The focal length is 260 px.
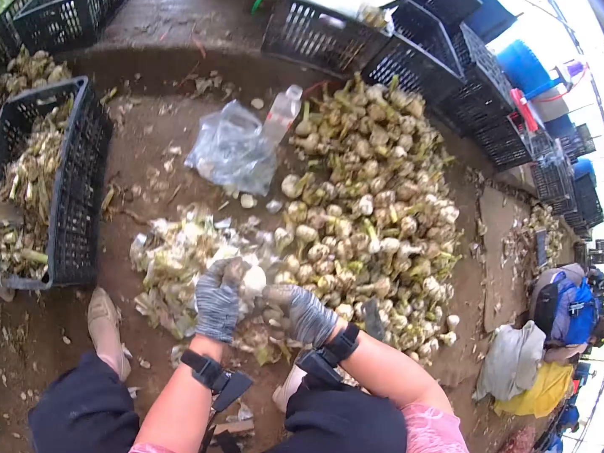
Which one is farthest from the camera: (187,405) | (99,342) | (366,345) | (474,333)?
(474,333)

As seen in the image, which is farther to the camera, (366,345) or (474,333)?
(474,333)

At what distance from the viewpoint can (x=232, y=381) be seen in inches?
11.65

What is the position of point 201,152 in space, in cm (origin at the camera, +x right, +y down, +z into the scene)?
(-24.3, -18.5, 58.9)

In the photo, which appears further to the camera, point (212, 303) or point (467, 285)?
point (467, 285)

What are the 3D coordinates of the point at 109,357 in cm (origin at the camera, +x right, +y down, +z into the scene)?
(-38.5, 25.9, 36.7)

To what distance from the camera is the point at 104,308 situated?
1.406 feet

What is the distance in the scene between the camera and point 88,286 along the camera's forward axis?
17.43 inches

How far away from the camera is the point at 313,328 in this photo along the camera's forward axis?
34.7cm

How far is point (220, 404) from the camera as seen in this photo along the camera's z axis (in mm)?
279

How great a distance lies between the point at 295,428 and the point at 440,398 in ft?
0.694

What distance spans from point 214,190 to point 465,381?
4.208 feet

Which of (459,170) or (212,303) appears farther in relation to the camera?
(459,170)

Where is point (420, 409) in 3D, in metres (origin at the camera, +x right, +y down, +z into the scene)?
(0.167, 0.239, 0.258)

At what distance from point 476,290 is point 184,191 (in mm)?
1172

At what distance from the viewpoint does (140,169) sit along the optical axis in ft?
1.820

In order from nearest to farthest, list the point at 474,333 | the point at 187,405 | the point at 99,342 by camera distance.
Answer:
1. the point at 187,405
2. the point at 99,342
3. the point at 474,333

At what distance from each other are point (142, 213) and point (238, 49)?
0.514 meters

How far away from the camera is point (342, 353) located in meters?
0.342

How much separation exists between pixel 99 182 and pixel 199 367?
50.8 cm

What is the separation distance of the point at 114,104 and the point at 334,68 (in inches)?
25.42

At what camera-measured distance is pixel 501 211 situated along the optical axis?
1101 mm

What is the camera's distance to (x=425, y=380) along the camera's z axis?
29.6cm
